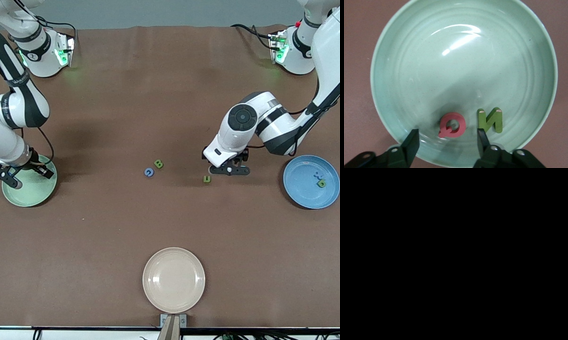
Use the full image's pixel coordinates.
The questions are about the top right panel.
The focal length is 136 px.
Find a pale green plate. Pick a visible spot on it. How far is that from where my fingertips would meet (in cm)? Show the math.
Where the fingertips would meet: at (447, 133), depth ~ 16.4 cm
Pale green plate: at (459, 70), depth ~ 16.3 cm
Ahead = object depth - fingertip depth = 16.3 - 16.4 = -0.1 cm
Right of the fingertips ~ 1.4 cm
Down from the fingertips ~ -7.7 cm
Distance = sqrt(ahead**2 + right**2 + down**2) = sqrt((-0.1)**2 + 1.4**2 + (-7.7)**2) = 7.8 cm
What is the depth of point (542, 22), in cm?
15.8
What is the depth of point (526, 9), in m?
0.128
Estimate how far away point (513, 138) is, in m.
0.167
